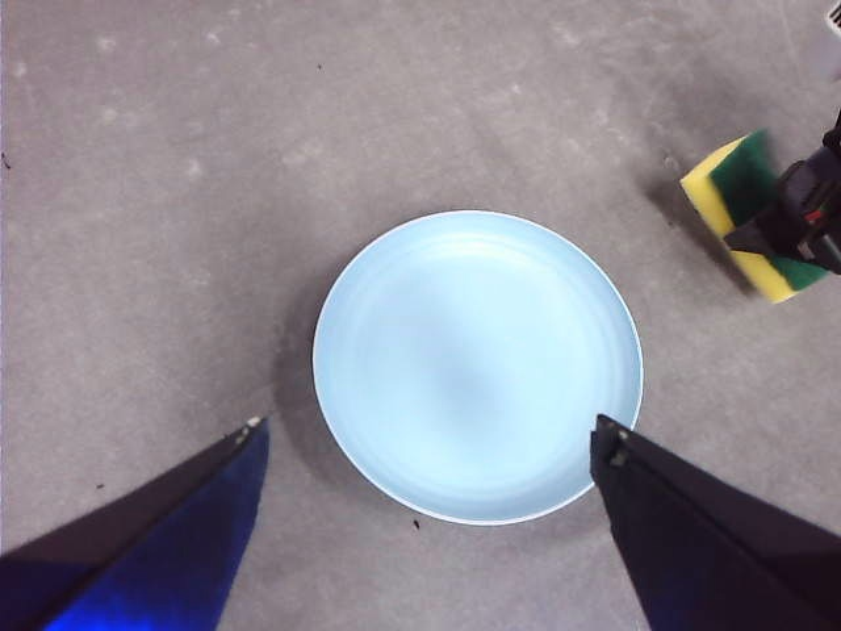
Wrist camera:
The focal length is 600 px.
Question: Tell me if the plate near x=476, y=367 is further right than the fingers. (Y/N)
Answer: Y.

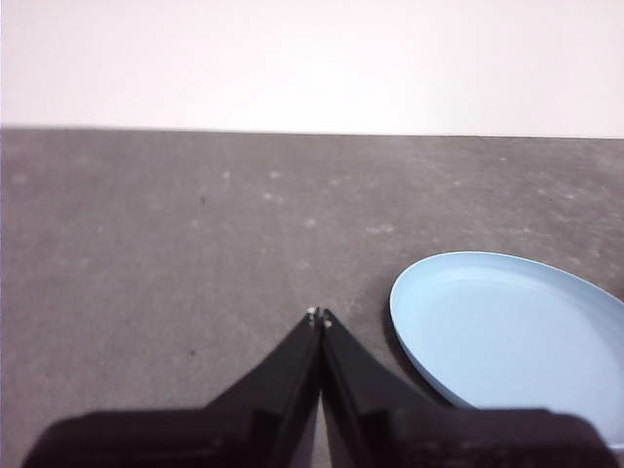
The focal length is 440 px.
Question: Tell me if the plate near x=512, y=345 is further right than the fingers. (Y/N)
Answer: Y.

